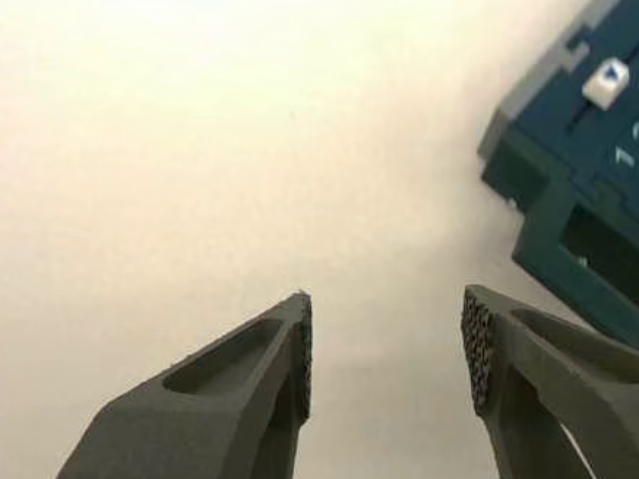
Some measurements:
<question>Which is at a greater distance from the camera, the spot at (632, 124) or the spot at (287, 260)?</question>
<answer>spot at (287, 260)</answer>
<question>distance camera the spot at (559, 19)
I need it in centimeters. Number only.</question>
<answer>39.3</answer>
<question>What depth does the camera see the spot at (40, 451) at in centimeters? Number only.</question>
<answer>38.9</answer>
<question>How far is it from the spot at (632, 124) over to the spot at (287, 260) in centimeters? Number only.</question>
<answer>20.6</answer>
